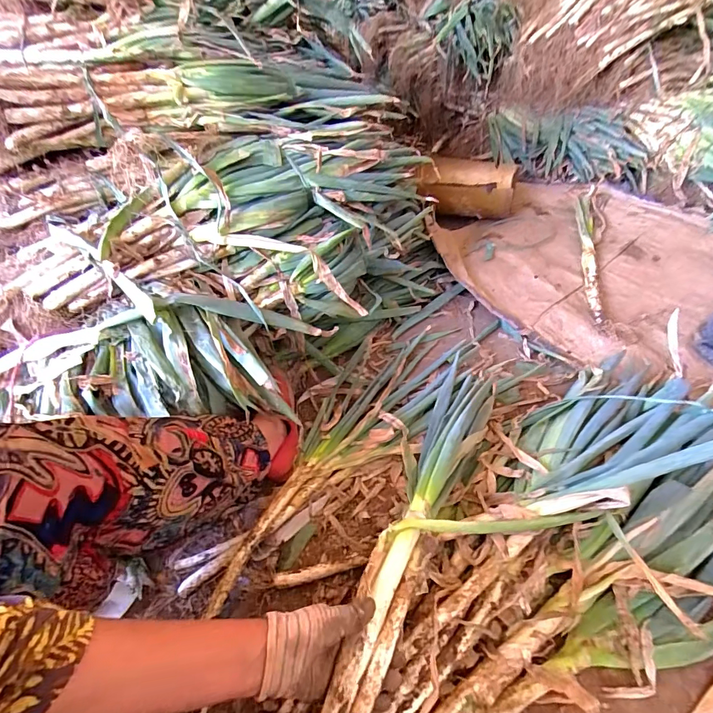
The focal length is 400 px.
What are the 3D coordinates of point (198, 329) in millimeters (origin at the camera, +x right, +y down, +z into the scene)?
(-275, -47, 703)

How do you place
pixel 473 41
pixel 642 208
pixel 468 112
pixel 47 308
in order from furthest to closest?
pixel 468 112 → pixel 473 41 → pixel 642 208 → pixel 47 308

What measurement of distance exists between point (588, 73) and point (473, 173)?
500mm

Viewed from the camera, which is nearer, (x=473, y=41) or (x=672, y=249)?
(x=672, y=249)

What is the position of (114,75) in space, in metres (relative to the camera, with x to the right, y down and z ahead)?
(-0.464, -0.538, 0.772)

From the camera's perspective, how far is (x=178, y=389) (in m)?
0.662

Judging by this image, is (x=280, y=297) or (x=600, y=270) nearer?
(x=280, y=297)

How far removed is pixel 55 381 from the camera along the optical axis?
2.181 ft

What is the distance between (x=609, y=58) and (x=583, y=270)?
88.7 centimetres

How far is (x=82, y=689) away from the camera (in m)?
0.315

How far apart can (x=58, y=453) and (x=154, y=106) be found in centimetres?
70.5

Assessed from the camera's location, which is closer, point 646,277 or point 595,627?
point 595,627

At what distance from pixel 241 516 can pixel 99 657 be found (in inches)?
15.70

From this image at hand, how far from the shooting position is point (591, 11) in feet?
4.587

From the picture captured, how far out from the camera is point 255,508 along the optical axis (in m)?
0.736

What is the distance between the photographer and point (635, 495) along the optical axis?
61.5 centimetres

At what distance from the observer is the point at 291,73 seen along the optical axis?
3.097 ft

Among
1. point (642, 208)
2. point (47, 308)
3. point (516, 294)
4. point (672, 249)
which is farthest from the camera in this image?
point (642, 208)

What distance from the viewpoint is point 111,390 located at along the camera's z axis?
2.159 feet

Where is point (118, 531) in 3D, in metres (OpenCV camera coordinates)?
(-0.306, 0.225, 0.517)

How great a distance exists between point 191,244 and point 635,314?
1.065 m

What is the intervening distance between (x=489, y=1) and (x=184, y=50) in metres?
1.344

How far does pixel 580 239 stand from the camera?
49.63 inches
